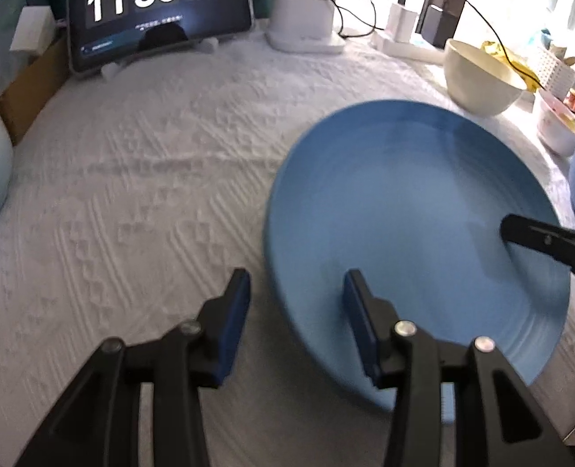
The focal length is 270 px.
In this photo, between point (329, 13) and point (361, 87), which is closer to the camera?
point (361, 87)

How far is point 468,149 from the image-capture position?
17.2 cm

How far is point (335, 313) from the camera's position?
0.379 ft

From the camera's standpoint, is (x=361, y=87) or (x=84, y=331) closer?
(x=84, y=331)

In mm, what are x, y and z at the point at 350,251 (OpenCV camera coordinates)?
(33, 10, 139)

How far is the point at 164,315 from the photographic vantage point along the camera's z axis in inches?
4.98

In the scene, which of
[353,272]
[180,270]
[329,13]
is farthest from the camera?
[329,13]

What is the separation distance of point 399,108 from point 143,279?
20.6 cm

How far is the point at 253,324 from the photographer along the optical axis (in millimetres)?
129

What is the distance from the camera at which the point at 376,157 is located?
0.17m

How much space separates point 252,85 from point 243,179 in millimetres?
123

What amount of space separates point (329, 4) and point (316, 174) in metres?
0.29

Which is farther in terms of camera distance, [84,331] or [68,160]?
[68,160]

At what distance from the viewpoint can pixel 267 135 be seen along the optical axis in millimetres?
197

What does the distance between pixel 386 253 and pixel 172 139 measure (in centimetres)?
17.1

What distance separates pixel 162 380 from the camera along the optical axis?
59 millimetres

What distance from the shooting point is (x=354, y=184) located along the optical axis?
0.16 m

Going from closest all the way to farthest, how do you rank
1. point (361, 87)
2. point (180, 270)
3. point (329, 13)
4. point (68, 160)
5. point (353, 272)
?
1. point (353, 272)
2. point (180, 270)
3. point (68, 160)
4. point (361, 87)
5. point (329, 13)

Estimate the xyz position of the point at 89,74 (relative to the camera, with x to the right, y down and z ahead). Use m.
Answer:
(-0.265, -0.200, 0.243)

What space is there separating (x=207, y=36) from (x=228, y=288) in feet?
1.05

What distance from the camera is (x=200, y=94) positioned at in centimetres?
22.1

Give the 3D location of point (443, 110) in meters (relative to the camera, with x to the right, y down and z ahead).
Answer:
(0.122, -0.093, 0.173)
